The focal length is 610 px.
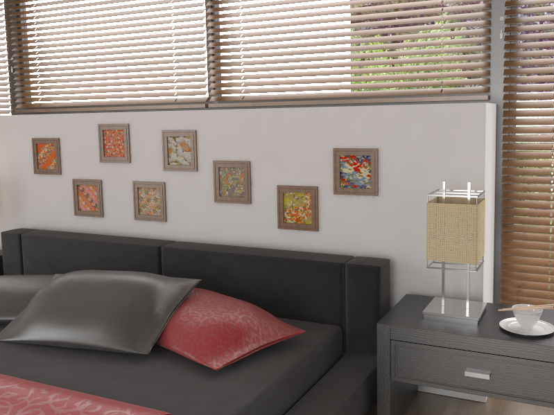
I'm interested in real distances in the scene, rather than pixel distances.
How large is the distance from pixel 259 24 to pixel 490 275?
5.34ft

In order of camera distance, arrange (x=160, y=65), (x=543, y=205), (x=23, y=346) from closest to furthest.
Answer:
1. (x=23, y=346)
2. (x=543, y=205)
3. (x=160, y=65)

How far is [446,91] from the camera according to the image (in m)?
2.66

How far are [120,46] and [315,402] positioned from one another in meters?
2.27

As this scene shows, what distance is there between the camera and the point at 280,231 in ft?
9.26

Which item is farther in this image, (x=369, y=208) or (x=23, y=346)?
(x=369, y=208)

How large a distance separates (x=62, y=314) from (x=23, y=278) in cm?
55

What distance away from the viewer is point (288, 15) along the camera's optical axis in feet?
9.73

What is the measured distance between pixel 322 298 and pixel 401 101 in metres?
0.95

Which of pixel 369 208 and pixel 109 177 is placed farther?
pixel 109 177

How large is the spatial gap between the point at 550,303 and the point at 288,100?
4.99 feet

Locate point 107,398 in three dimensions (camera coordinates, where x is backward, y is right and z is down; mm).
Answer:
(-1925, -520, 584)

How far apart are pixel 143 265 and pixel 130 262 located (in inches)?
3.1

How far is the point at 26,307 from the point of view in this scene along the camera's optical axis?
2.51 meters

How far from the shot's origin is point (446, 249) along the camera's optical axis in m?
2.18

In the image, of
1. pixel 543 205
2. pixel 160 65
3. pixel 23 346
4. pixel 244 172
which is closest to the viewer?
pixel 23 346

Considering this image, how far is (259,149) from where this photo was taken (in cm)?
281

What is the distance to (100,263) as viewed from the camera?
310 centimetres

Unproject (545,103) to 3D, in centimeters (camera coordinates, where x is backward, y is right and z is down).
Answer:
(-250, 111, -43)

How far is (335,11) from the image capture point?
112 inches

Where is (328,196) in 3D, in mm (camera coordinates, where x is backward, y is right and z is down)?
(-2689, 225, -49)

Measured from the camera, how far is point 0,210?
3651mm
